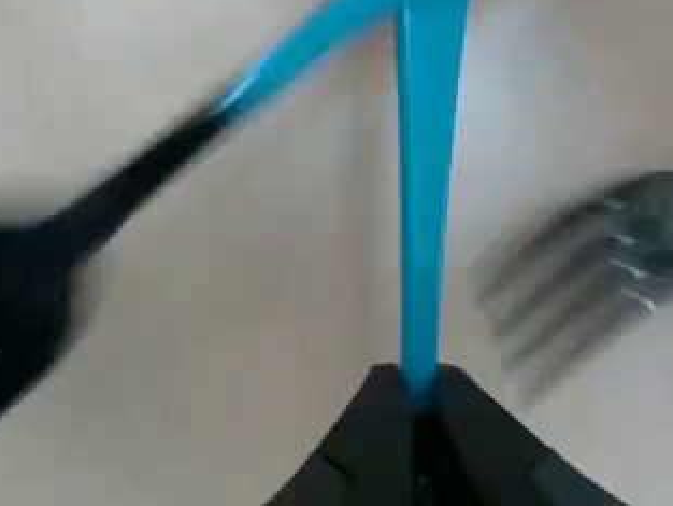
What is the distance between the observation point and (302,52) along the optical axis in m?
0.12

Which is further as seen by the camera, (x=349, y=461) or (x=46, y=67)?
(x=46, y=67)

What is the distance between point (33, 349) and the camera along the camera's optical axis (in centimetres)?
11.6

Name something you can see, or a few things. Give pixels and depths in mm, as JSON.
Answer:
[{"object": "thin blue handle", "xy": [409, 354], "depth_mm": 112}]

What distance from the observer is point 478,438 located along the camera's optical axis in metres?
0.08

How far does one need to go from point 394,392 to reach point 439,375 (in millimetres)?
11

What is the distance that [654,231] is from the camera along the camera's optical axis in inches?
4.85

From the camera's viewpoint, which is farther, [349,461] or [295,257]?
[295,257]

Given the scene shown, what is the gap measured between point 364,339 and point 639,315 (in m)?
0.05

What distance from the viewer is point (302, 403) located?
0.396ft

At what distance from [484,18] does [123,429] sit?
9.3 centimetres

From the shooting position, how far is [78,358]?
117mm

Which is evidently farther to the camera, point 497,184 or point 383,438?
point 497,184

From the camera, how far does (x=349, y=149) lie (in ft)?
0.39

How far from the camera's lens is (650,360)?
0.12m

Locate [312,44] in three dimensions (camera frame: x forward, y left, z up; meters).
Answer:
(0.117, 0.004, 0.034)

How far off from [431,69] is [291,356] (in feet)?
0.18

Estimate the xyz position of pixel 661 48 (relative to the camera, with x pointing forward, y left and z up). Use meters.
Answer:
(0.121, -0.056, 0.035)
